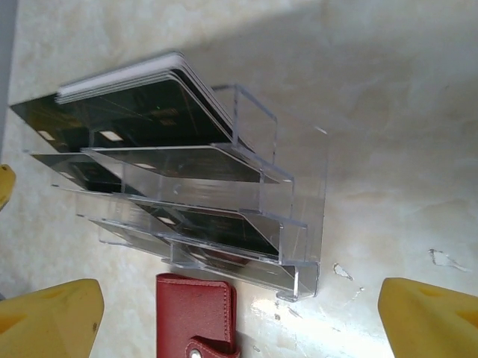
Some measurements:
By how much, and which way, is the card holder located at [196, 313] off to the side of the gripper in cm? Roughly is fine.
left 3
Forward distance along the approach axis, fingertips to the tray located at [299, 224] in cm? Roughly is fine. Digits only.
9
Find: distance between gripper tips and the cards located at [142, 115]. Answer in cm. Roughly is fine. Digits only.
8
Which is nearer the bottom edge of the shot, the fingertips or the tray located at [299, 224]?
the fingertips
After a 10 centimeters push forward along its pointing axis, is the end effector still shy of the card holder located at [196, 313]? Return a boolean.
false
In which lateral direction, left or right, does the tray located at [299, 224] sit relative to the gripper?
right
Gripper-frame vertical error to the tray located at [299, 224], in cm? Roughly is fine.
down 3
